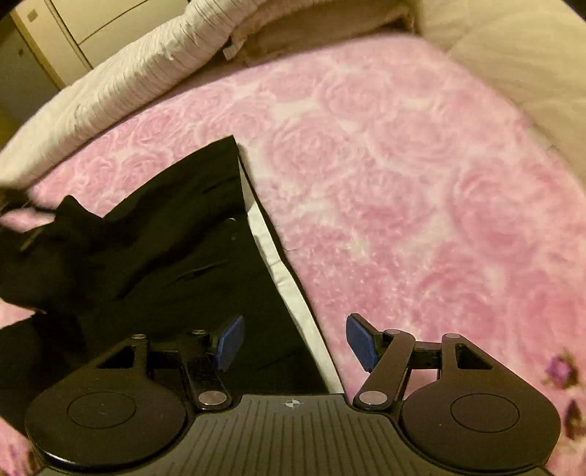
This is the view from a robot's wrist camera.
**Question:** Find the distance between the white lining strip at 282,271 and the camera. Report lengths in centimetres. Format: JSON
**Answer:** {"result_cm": 25.9}

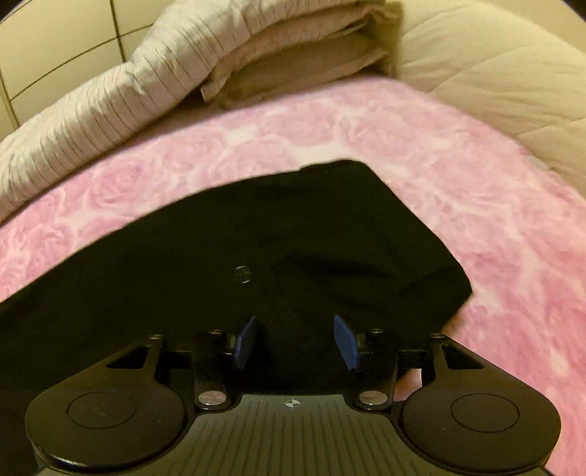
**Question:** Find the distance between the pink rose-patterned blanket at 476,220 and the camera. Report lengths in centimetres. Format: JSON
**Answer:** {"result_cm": 23.3}

